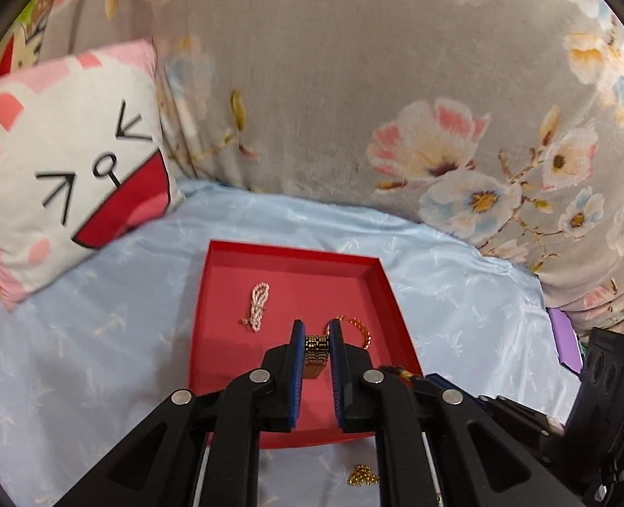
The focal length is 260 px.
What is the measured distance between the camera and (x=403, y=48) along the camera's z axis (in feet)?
0.817

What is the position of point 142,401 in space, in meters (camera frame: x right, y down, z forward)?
(-0.171, 0.146, 0.184)

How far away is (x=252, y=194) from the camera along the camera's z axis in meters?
0.444

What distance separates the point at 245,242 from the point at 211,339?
0.128 m

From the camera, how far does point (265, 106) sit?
34.6cm

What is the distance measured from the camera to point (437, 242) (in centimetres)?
47.9

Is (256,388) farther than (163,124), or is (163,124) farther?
(163,124)

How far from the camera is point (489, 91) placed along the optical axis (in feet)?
0.852

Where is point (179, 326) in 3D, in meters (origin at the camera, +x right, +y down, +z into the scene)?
(-0.153, 0.083, 0.261)

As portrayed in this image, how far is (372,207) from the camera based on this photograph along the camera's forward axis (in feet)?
1.597

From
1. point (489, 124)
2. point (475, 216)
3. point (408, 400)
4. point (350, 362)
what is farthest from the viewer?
point (475, 216)

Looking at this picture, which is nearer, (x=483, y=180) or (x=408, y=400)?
(x=408, y=400)

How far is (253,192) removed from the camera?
0.472 meters

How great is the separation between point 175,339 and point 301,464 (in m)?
0.189

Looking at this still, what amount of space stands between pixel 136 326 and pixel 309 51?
412 millimetres

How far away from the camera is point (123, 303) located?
9.94 inches

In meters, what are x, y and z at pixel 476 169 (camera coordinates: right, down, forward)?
(0.293, -0.152, 0.375)

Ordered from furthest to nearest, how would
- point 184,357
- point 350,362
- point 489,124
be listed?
point 489,124, point 184,357, point 350,362

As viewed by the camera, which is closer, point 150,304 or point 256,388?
point 256,388

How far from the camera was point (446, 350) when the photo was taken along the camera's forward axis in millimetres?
338

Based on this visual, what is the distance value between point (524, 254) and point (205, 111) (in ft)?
2.562

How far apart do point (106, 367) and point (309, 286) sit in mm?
286

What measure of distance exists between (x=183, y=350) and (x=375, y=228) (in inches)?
14.62
